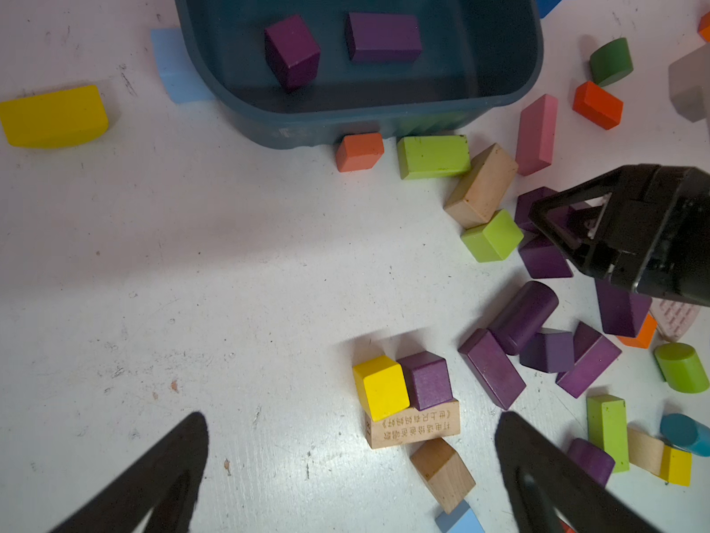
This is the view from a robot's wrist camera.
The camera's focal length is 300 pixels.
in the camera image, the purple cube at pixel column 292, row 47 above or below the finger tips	above
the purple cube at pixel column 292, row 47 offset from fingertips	left: 2 inches / up: 5 inches / forward: 7 inches
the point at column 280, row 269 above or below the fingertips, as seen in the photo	above
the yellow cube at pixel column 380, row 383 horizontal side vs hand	right
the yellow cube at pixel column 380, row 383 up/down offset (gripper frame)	down: 3 inches
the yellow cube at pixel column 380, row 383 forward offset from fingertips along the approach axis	3 inches
